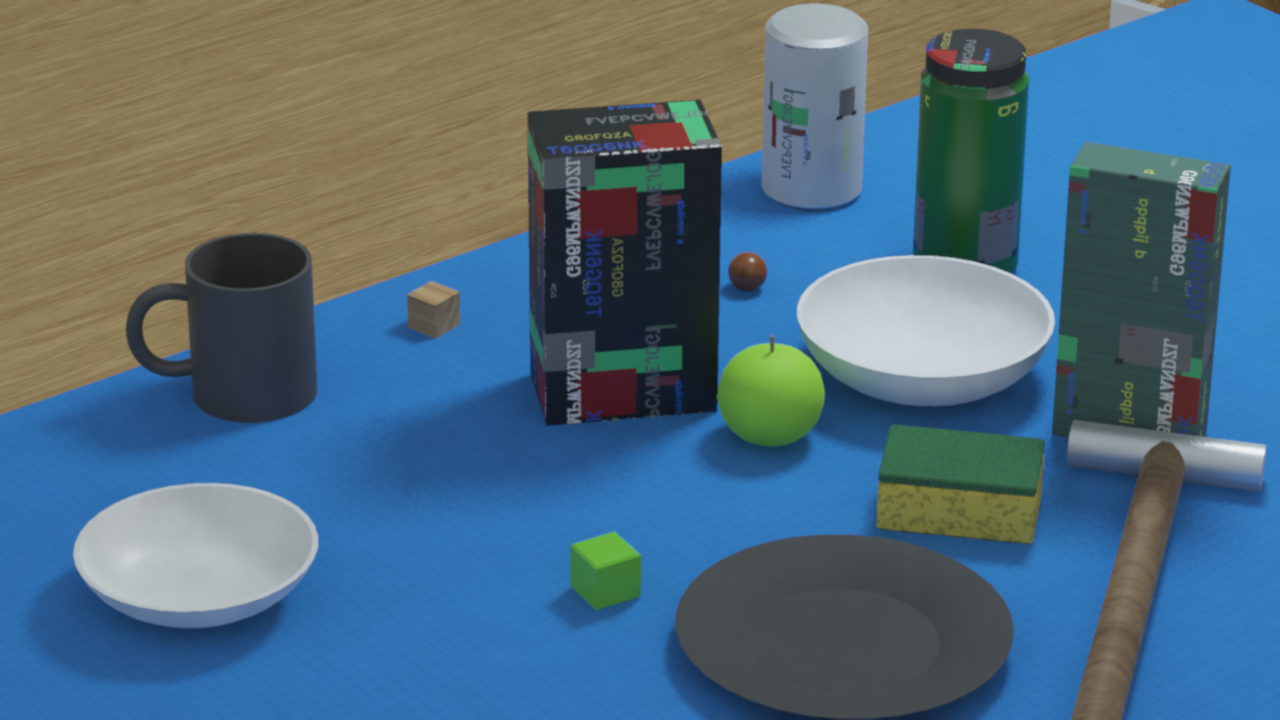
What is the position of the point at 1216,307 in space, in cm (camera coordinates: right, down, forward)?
(33.0, -3.0, 211.9)

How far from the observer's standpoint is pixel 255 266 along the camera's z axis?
7.217ft

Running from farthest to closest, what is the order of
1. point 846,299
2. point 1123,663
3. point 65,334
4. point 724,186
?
point 65,334
point 724,186
point 846,299
point 1123,663

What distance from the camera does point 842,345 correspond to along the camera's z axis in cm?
223.6

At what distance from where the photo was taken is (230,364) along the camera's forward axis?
7.061 ft

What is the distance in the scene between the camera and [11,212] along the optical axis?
3.795 m

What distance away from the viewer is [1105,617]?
194.8cm

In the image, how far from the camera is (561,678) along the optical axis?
193.7cm

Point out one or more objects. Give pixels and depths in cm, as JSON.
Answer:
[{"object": "bowl", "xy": [925, 328], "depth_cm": 226.1}, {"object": "mug", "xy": [241, 327], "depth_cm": 213.9}]

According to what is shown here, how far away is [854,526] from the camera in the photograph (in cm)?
207.1

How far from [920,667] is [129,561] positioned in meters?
0.436

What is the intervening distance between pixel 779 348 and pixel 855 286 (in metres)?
0.142

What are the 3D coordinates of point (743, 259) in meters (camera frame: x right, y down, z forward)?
(0.064, -0.063, 2.304)

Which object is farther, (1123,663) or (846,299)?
(846,299)

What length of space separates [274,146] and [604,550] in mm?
2002

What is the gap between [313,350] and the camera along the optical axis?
2.181m

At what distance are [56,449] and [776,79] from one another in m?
0.540

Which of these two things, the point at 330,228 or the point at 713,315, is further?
the point at 330,228
